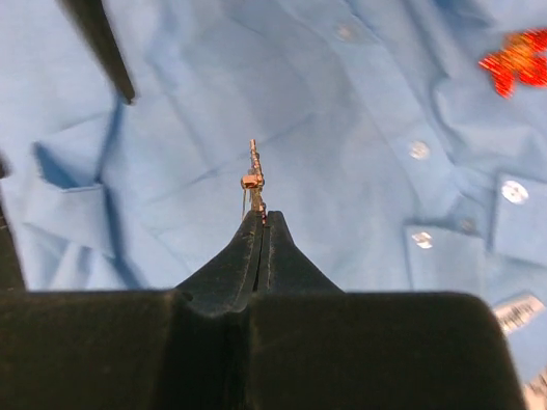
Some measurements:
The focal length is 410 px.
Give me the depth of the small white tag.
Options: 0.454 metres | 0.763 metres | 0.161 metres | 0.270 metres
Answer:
0.270 metres
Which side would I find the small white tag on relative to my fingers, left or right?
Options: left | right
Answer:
right
